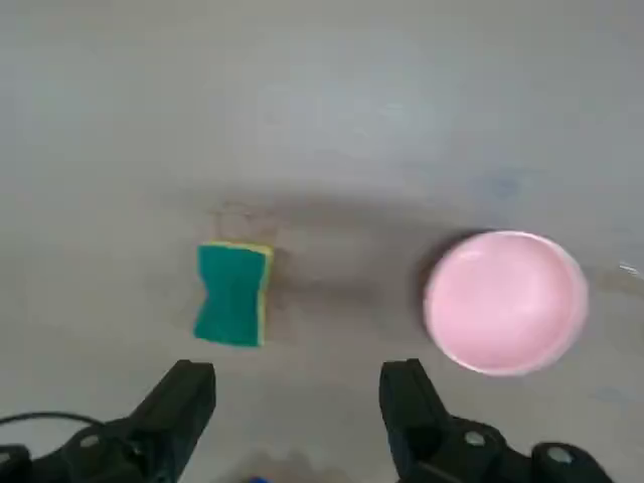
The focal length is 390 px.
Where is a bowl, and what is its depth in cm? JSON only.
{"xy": [505, 303], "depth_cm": 38.6}
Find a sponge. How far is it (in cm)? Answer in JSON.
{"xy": [232, 294], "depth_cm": 39.4}
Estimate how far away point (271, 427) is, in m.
0.452
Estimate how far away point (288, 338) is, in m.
0.426
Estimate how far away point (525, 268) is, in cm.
37.2
